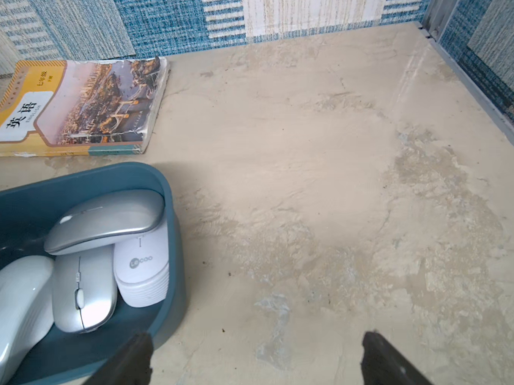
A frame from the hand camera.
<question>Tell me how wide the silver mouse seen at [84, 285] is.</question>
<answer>I'd say 2in.</answer>
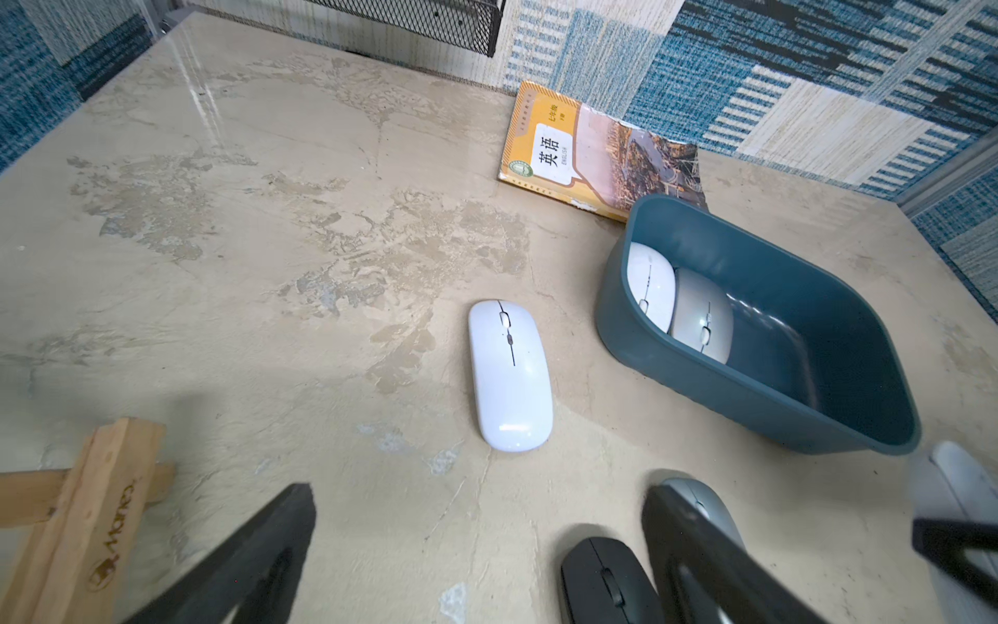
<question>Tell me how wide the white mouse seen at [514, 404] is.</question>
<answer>I'd say 2in.</answer>
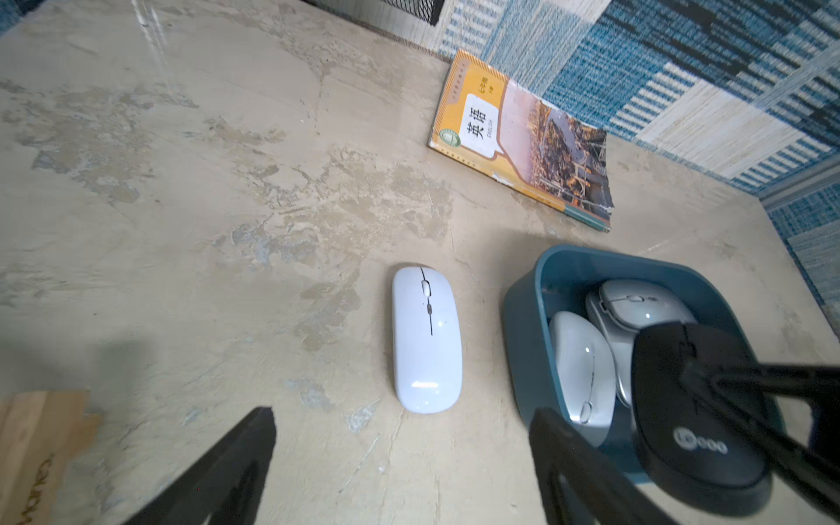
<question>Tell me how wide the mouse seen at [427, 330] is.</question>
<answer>I'd say 2in.</answer>
